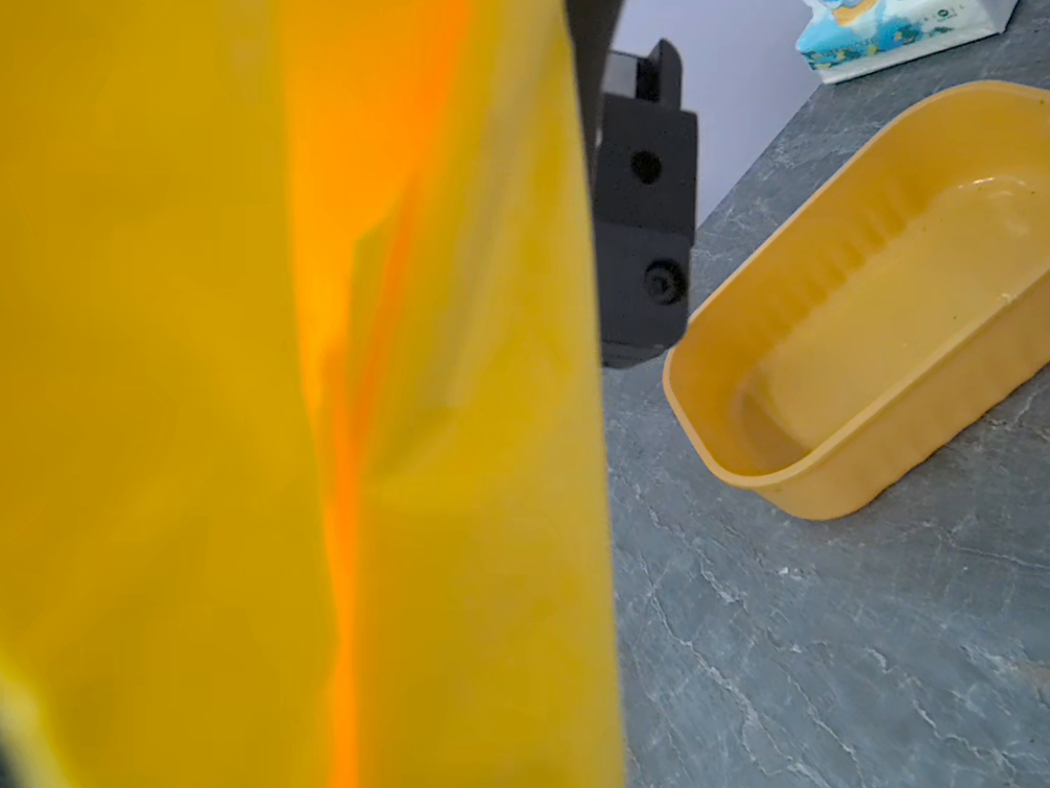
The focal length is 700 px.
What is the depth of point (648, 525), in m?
0.514
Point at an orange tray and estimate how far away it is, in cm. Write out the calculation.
Location: (979, 235)
Opposite edges: (831, 179), (1003, 397)
Size in the image = √((1003 - 831)² + (397 - 179)²) = 278 px
Real size ≈ 16.5 cm
Depth = focal length × real size / size in the image = 700 × 16.5 / 278 = 41.5 cm
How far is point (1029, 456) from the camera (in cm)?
34.0
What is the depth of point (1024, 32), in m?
0.481
